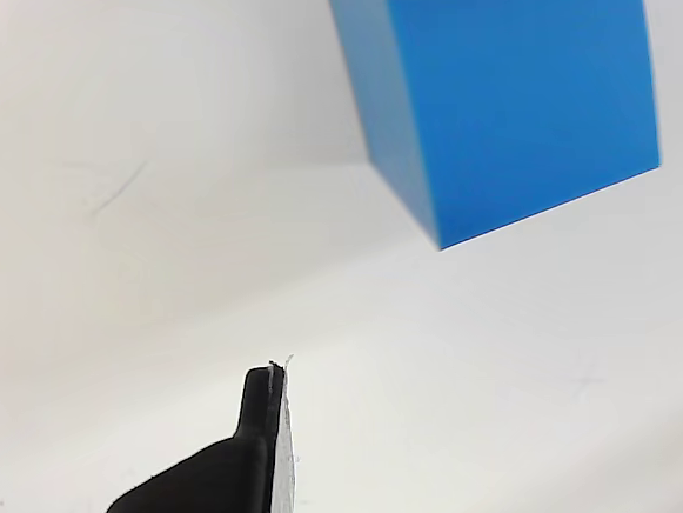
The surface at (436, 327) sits 23.2 centimeters from the camera.
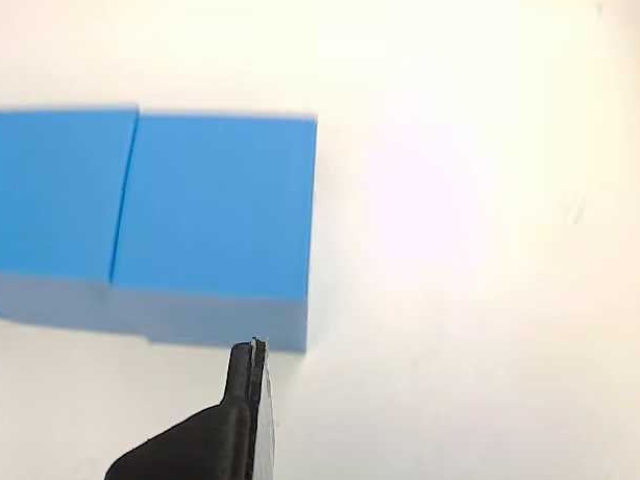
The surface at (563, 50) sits 26.1 centimeters from the camera.
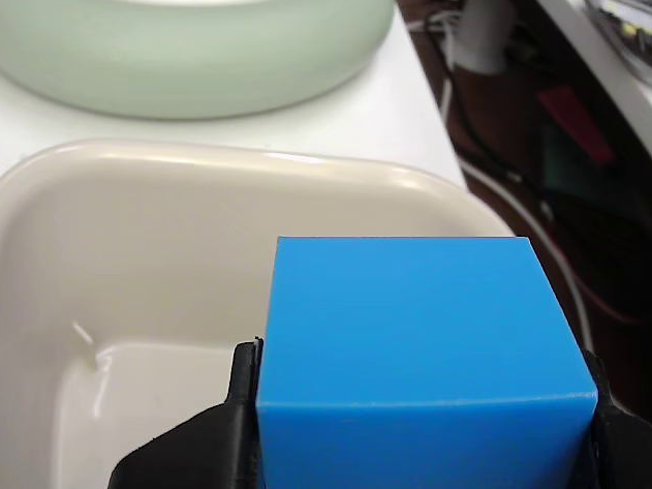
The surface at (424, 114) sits 42.7 centimeters from the camera.
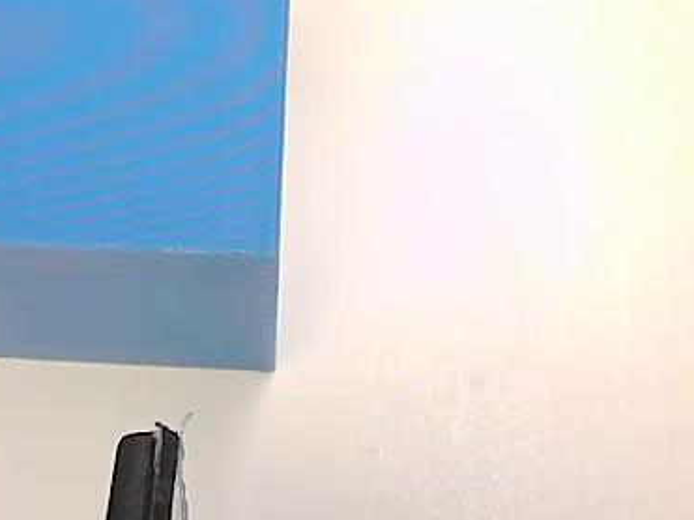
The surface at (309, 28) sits 23.0 centimeters from the camera.
